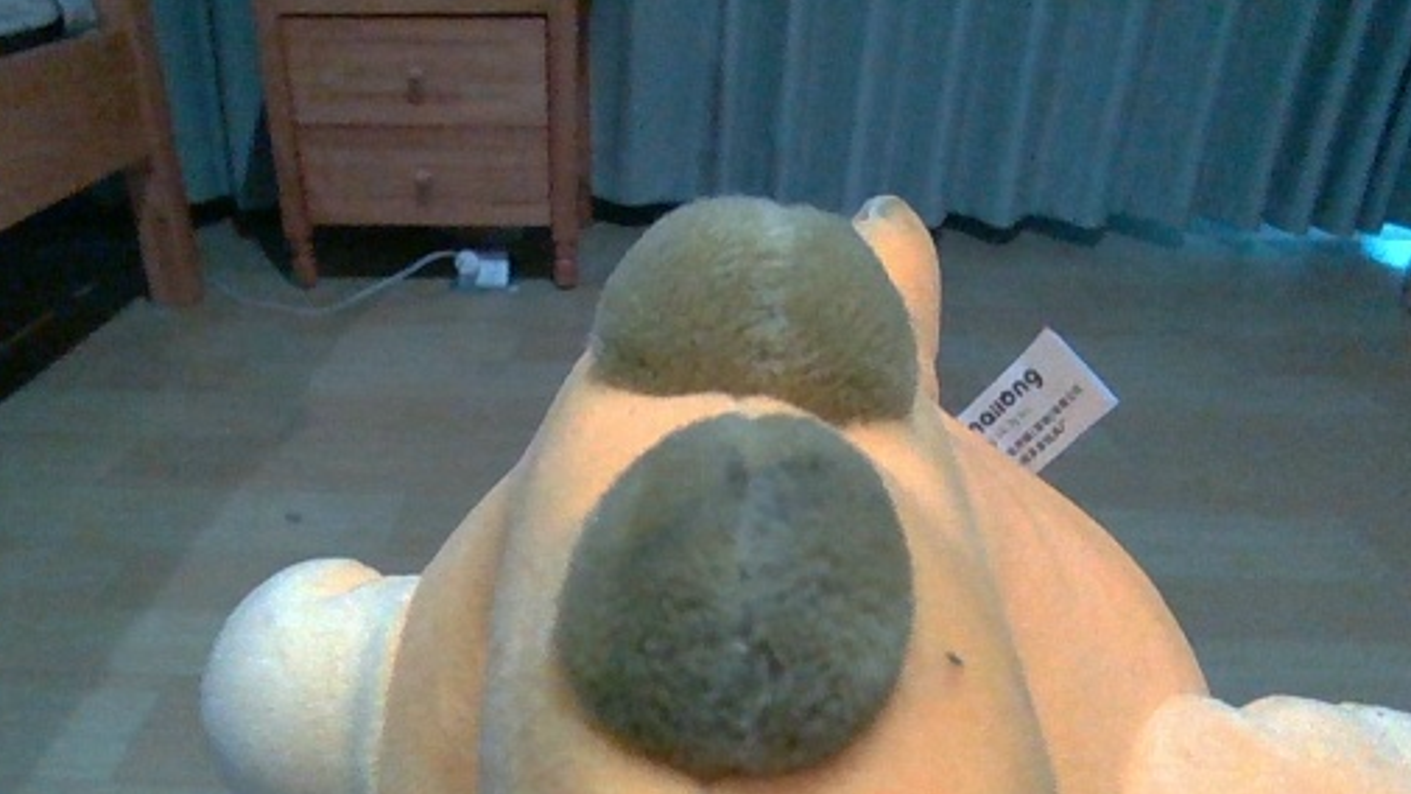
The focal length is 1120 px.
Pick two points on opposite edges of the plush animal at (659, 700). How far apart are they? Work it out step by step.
Physical span ≈ 15.5 cm
Edges: (205, 700), (1309, 700)
Span in pixels = 1309 - 205 = 1104 px
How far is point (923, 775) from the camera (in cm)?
7.1
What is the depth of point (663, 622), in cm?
6.6
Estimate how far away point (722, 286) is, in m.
0.089
